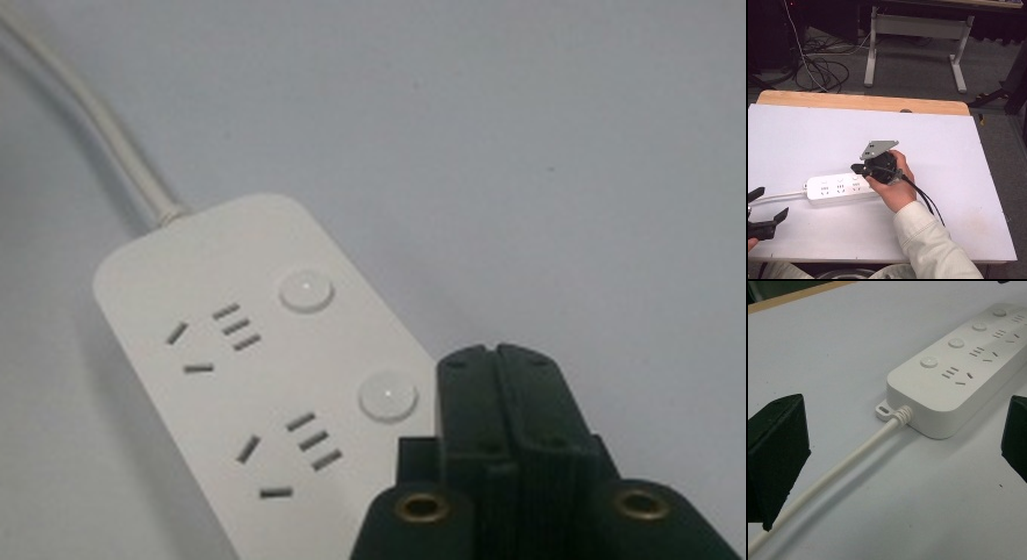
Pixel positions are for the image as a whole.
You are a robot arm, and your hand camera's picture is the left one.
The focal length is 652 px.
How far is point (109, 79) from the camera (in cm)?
28.6
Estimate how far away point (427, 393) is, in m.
0.170
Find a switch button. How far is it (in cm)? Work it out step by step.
Position in the image: (387, 396)
Endpoints: (361, 394), (418, 394)
Apparent size = 418 - 361 = 57 px
Physical size ≈ 1.5 cm
Distance = focal length · physical size / apparent size = 652 · 1.5 / 57 = 17.2 cm
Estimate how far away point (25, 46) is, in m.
0.292
